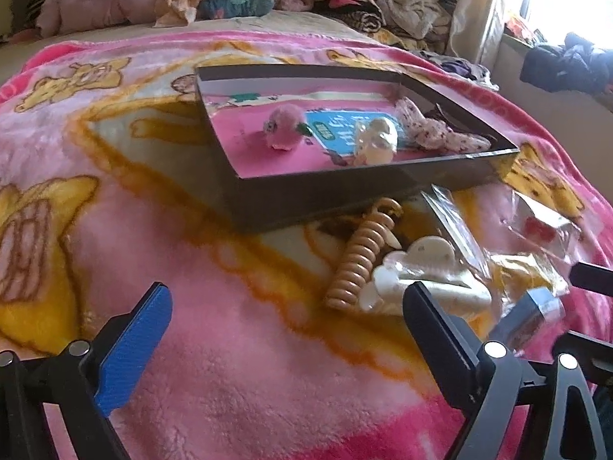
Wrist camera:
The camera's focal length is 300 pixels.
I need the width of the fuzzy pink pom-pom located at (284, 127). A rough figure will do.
3 centimetres
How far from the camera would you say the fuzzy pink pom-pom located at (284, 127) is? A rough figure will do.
23 centimetres
